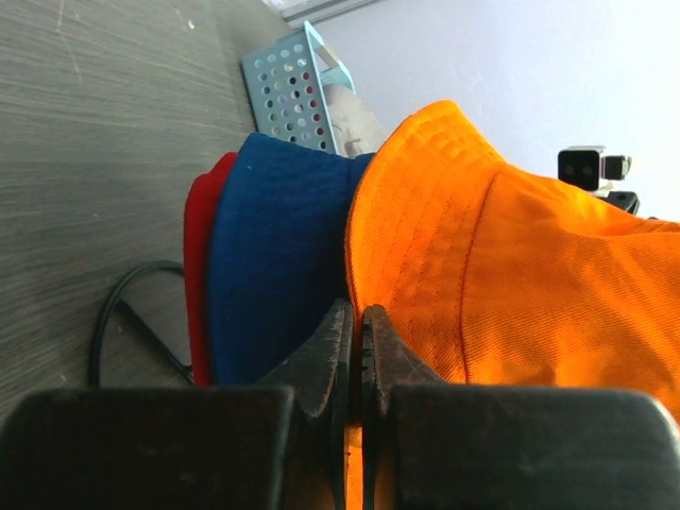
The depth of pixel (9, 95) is 22.1 cm.
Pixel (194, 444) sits 3.2 cm from the camera.
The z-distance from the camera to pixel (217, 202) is 16.9 cm.
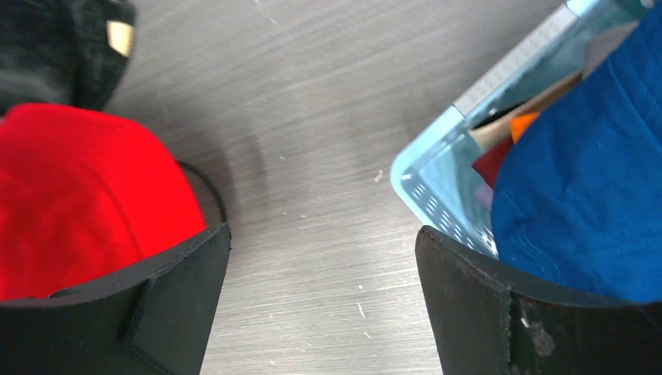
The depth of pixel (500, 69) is 20.4 cm.
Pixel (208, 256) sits 12.3 cm from the camera.
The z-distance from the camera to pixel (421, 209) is 22.9 cm.
